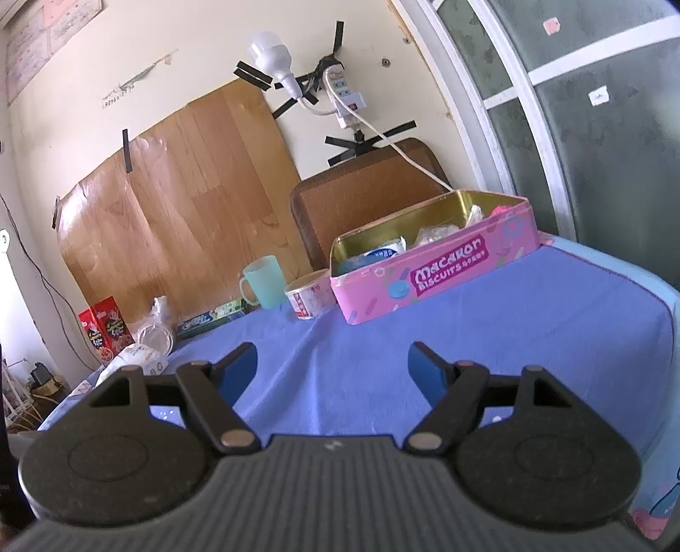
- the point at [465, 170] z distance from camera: 72.5 cm.
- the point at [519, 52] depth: 35.6 cm.
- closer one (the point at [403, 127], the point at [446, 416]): The point at [446, 416].
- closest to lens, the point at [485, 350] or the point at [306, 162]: The point at [485, 350].
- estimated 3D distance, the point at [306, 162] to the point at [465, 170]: 40.1 cm.
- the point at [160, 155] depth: 69.0 cm.
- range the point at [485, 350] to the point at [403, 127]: 61.2 cm.
